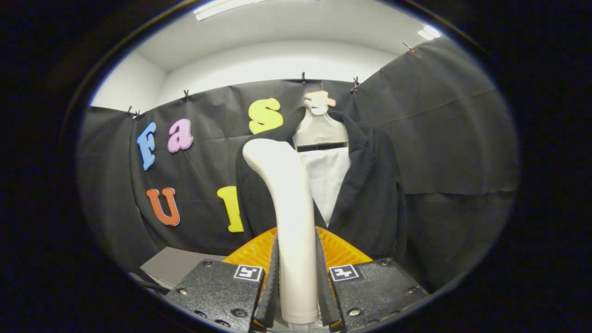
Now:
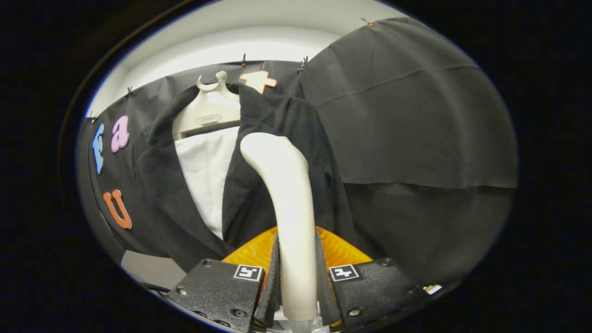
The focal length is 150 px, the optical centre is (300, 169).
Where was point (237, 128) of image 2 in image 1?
[346, 149]
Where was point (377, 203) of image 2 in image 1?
[421, 210]
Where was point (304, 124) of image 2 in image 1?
[385, 148]
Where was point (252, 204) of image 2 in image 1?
[355, 203]
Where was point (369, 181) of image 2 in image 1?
[417, 192]
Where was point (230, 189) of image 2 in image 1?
[345, 190]
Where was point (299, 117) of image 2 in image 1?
[381, 143]
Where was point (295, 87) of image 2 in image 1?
[351, 107]
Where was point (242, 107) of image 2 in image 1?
[350, 134]
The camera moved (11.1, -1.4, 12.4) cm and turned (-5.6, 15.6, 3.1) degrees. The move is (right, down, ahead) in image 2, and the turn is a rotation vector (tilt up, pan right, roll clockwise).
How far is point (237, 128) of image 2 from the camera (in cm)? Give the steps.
In image 1: (346, 149)
Lens distortion: too large to triangulate
Estimated depth ≈ 21.4 cm
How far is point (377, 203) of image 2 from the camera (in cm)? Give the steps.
In image 1: (421, 210)
Lens distortion: too large to triangulate
Estimated depth ≈ 48.8 cm
